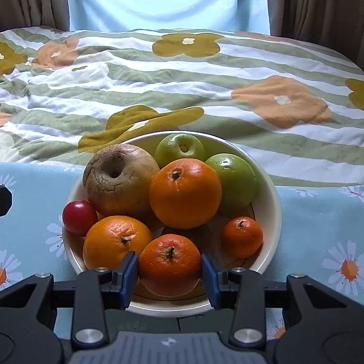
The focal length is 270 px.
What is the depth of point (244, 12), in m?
1.15
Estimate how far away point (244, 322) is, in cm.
6.3
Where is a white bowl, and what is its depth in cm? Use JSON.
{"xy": [273, 203], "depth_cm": 23.0}
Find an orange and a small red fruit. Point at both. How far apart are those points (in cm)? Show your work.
Orange: pixel (170, 263), depth ≈ 13.0 cm
Small red fruit: pixel (79, 216), depth ≈ 22.1 cm
Gap in the image plane ≈ 7.8 cm
Depth gap = 22.1 - 13.0 = 9.1 cm
Distance = √(gap in the image plane² + depth gap²) = √(7.8² + 9.1²) = 12.0 cm
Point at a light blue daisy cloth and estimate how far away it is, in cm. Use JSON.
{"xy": [352, 232], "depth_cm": 23.8}
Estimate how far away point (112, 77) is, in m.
0.82
